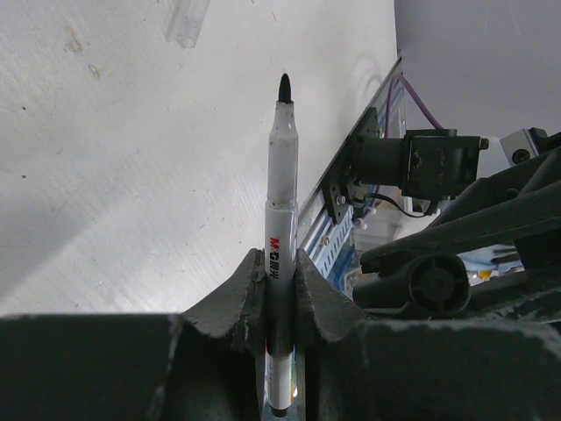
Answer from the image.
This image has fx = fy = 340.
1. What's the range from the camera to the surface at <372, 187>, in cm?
52.8 centimeters.
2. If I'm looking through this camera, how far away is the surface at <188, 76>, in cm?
20.7 centimeters.
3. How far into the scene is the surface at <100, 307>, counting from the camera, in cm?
17.4 centimeters.
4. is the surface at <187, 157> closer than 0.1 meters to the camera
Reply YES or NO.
NO.
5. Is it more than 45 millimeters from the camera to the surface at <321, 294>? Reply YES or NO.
YES.
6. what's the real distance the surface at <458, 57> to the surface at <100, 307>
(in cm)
68.3 centimeters.
